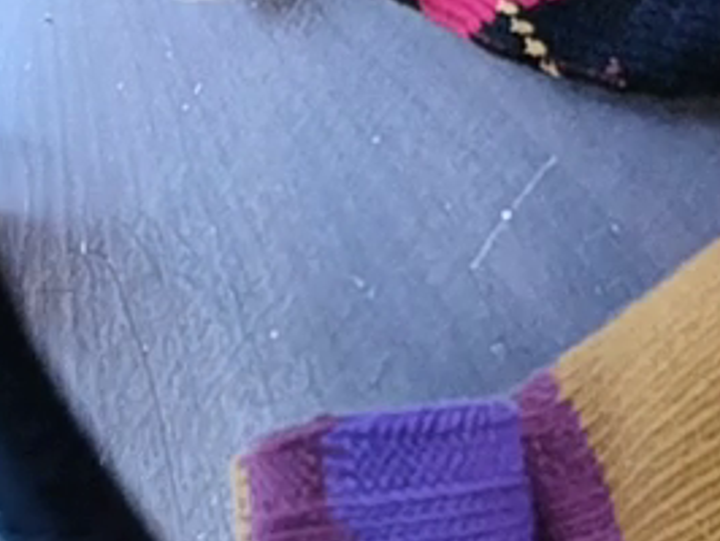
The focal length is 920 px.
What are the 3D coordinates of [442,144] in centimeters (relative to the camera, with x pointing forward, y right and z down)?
(12.9, 1.2, -1.8)

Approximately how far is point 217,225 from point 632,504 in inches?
4.67

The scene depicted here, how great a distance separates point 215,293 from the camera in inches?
6.83

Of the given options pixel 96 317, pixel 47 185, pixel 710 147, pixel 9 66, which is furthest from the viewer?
pixel 9 66

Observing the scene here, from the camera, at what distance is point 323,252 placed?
147 millimetres

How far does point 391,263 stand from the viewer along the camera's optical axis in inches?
5.20

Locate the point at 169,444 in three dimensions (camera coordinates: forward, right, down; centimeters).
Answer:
(17.5, -3.7, 3.4)

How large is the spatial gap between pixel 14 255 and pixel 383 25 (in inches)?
7.93

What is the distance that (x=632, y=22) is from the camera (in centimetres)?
9.6

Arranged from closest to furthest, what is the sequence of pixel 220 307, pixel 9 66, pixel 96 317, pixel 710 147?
pixel 710 147 → pixel 220 307 → pixel 96 317 → pixel 9 66

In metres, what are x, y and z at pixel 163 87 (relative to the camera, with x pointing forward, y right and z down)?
(0.228, -0.049, -0.047)

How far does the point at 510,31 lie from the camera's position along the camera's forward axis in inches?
4.33

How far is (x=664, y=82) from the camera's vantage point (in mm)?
90

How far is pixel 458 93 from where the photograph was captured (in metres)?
0.130

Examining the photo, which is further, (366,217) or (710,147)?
(366,217)

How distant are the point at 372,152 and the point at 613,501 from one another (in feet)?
0.255

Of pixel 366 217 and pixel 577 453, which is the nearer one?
pixel 577 453

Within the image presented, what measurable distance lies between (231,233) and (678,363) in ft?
0.367

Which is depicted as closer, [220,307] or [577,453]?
[577,453]

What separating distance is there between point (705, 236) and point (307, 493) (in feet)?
0.157

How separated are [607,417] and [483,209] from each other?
43 millimetres

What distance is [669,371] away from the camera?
77 millimetres

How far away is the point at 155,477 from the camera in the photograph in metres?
0.176
